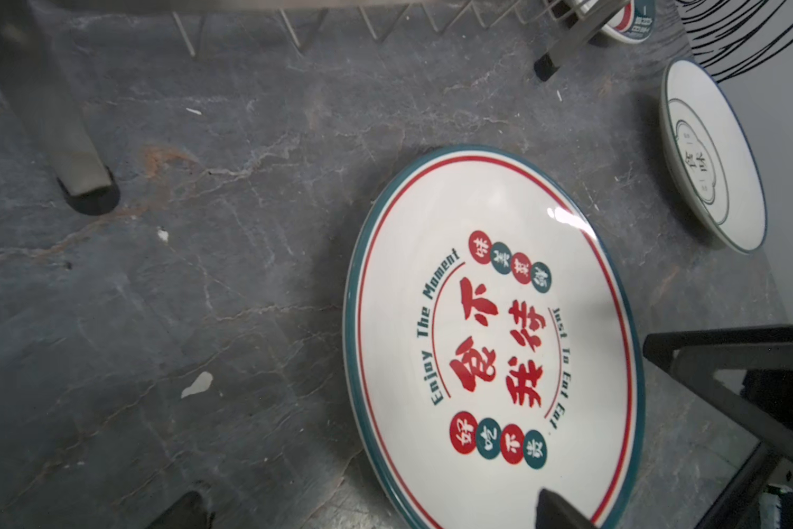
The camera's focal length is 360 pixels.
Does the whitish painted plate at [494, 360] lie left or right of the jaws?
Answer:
Right.
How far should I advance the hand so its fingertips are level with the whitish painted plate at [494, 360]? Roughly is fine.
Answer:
~4 inches.
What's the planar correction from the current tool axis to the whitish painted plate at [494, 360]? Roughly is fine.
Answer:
Right 3 inches, down 1 inch.
